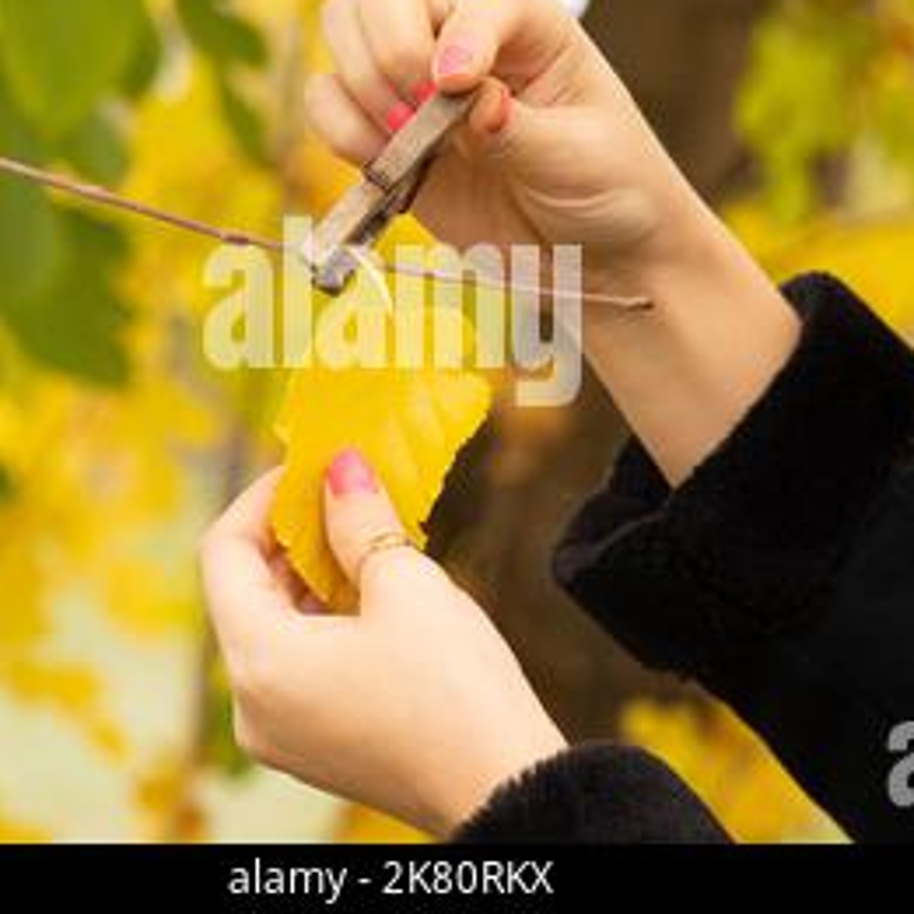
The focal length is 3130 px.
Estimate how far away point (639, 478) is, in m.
1.220
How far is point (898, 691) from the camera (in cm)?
117.0
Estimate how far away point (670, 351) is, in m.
1.171
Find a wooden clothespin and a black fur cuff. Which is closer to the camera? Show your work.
Wooden clothespin: pixel (379, 194), depth ≈ 97.7 cm
Black fur cuff: pixel (754, 499), depth ≈ 115.5 cm
Depths: 97.7 < 115.5
Answer: wooden clothespin
